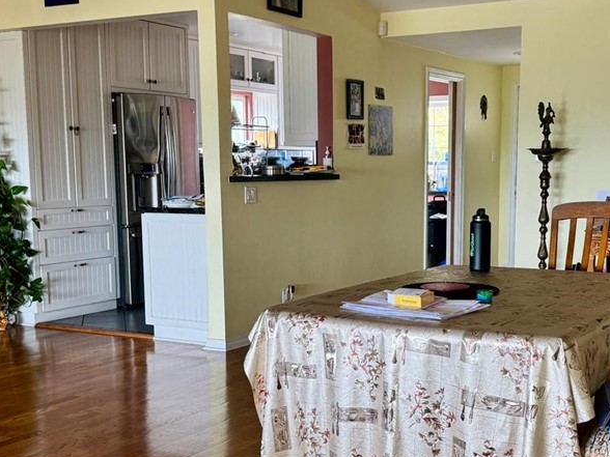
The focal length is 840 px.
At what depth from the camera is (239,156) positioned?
625 centimetres

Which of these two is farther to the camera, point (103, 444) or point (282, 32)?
point (282, 32)

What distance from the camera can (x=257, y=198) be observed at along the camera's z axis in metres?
5.43

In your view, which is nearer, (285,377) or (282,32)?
(285,377)

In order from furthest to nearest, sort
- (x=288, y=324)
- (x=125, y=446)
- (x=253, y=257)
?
1. (x=253, y=257)
2. (x=125, y=446)
3. (x=288, y=324)

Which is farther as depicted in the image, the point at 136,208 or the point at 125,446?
the point at 136,208

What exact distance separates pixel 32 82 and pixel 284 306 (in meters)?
4.09

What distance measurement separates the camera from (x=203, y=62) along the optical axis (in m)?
5.10

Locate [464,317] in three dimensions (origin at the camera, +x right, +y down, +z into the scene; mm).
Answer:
(447, 250, 2329)

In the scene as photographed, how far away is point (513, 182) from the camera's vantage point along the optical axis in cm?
858

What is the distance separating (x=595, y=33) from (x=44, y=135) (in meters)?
3.90

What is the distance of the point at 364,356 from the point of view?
2.32 meters

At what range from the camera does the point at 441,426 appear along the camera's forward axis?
223 cm

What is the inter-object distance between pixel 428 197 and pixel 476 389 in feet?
23.1

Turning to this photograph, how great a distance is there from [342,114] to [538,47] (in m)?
1.49

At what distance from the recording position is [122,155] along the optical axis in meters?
6.57

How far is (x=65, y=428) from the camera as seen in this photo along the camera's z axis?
145 inches

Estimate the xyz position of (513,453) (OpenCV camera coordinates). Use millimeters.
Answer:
(537, 582, 2120)

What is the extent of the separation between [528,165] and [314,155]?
1.58 meters

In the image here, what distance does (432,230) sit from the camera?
8.67 meters

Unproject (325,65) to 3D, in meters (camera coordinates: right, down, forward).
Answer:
(0.15, -1.15, 6.08)

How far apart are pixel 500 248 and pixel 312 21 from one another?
13.1ft

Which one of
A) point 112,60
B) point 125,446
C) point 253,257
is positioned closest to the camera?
point 125,446
